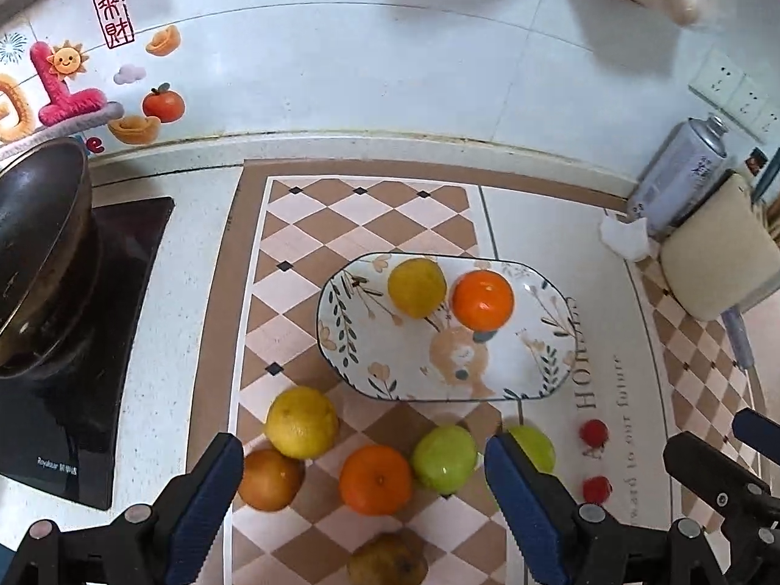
Please tell me the depth of the oval floral plate near (390, 365) as seen from the camera. (in cm) Round it. Reply in plain English.

I'd estimate 36cm.

Judging from the image, how far is the oval floral plate near (390, 365) from the orange near (482, 298)? (in cm) Round it. Reply in plain English.

About 11cm apart.

Checking: how far is the yellow fruit near (415, 288) from my camera right now? (in cm) Round it. Reply in plain English.

Approximately 35cm.

Tell me how far it is between the dark bruised fruit near (387, 567) and the yellow fruit near (415, 288). (in cm) Round it. Reply in plain English.

They're about 25cm apart.

